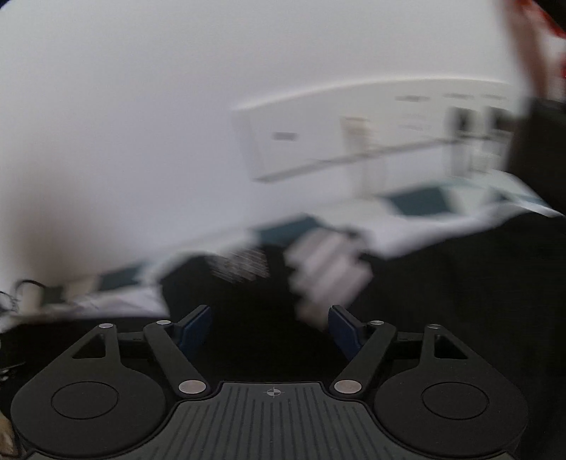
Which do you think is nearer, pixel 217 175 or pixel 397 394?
pixel 397 394

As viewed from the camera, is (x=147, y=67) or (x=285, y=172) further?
(x=285, y=172)

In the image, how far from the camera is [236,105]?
24.3 cm

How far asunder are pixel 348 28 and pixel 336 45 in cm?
2.5

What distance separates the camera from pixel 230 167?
28.8 centimetres

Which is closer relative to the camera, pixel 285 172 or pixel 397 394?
pixel 397 394

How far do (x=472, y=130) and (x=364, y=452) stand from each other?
41.7cm

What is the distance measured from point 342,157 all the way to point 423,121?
0.123m

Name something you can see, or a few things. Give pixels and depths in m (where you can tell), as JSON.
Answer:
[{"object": "dark sleeve", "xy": [541, 142]}, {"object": "black garment", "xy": [442, 276]}, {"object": "white wall socket panel", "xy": [353, 134], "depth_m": 0.275}]

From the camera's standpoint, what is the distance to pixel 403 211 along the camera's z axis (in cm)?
30.7

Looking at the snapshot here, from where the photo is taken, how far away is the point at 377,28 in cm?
19.1

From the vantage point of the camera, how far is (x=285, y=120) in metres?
0.257

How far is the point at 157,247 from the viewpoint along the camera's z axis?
34.9 centimetres

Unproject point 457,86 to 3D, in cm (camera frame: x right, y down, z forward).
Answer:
(24.0, -20.5, 23.3)

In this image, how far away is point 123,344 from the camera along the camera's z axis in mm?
74

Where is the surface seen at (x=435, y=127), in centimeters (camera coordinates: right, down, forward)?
(21.2, -15.3, 27.3)

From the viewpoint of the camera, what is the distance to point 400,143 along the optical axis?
28.6cm

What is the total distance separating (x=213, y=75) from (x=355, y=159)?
187 mm
